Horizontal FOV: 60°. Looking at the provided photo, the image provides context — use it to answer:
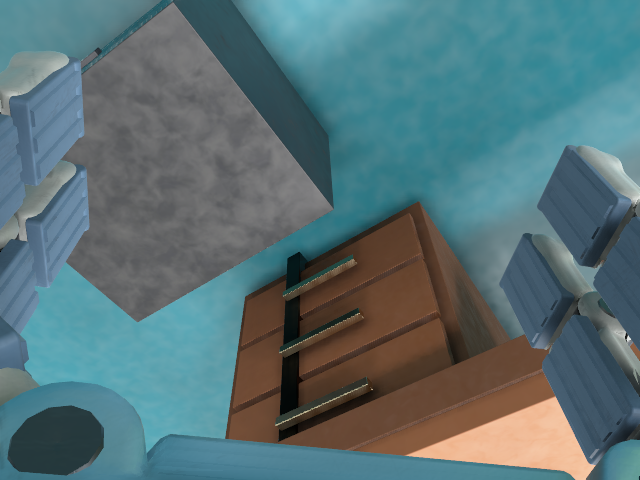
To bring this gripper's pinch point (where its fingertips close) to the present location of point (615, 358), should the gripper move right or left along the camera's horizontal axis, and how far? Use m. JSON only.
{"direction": "right", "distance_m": 0.065}

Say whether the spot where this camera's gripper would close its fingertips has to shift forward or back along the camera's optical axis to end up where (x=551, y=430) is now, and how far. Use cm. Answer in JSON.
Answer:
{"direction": "forward", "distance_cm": 72.5}

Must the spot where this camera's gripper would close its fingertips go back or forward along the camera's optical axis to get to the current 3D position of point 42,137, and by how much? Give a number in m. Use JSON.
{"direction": "back", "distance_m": 0.036}

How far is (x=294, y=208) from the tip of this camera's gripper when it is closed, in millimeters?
975

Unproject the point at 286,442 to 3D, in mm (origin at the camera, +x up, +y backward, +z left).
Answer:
(-394, -1073, 65)

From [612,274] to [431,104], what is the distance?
4.334ft

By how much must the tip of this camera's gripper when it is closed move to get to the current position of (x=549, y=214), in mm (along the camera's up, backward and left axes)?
(-8, 3, -60)

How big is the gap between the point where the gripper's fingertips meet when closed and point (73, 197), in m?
0.062

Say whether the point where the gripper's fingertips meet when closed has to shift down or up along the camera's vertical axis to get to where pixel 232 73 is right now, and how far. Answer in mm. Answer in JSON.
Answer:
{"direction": "up", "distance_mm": 281}

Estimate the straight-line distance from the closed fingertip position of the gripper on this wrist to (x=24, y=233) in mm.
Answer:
71

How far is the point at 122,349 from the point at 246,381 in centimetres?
69.6

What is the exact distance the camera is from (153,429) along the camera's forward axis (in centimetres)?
209.4

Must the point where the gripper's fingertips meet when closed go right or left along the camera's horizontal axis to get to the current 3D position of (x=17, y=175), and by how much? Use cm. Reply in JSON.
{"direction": "left", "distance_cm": 5.7}

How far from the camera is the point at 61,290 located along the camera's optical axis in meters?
1.696

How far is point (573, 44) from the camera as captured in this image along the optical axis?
1298 millimetres

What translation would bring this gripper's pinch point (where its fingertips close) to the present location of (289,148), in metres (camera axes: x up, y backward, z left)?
(0.161, -0.911, 0.058)

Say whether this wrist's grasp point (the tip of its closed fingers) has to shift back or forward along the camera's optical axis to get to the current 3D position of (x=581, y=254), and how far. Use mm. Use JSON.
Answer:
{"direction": "back", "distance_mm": 19}

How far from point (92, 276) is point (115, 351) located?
729mm

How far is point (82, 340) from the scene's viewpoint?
5.969 feet

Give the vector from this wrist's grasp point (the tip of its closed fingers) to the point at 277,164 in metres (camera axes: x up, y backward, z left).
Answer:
(0.131, -0.915, 0.082)
